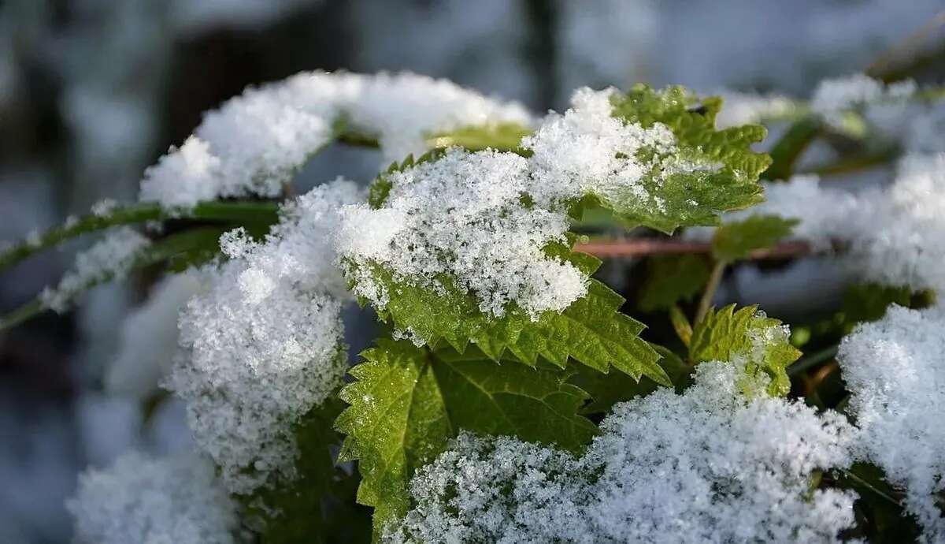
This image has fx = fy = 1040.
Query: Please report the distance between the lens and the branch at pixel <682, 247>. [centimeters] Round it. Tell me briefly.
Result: 22 cm, roughly.
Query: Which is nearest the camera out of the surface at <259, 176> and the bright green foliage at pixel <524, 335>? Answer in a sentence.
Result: It's the bright green foliage at pixel <524, 335>.
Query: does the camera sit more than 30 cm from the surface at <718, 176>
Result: no
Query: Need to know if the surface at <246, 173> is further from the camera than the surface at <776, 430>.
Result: yes
